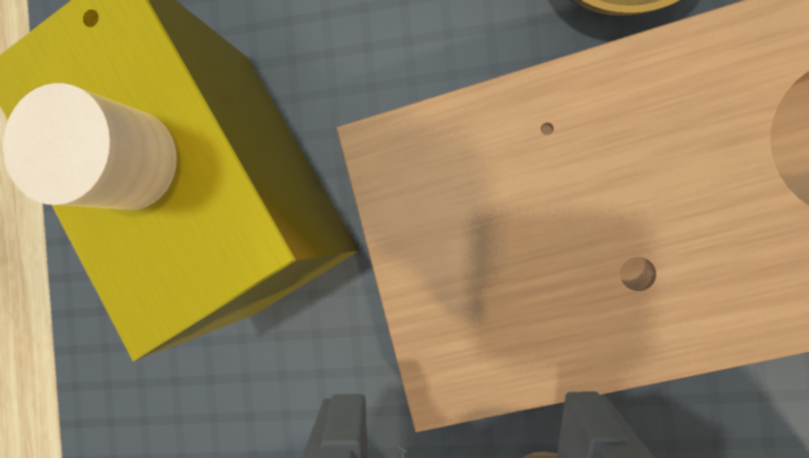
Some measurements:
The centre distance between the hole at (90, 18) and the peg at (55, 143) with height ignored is 4.1 cm.
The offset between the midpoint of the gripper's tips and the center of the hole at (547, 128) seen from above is 8.6 cm.
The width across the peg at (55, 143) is 2.6 cm.
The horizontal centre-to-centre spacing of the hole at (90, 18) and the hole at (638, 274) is 16.9 cm.
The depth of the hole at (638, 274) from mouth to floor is 0.3 cm.
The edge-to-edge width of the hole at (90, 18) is 0.5 cm.
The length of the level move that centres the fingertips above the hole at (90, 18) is 14.5 cm.
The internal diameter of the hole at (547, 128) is 0.4 cm.
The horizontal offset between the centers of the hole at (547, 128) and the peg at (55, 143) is 11.5 cm.
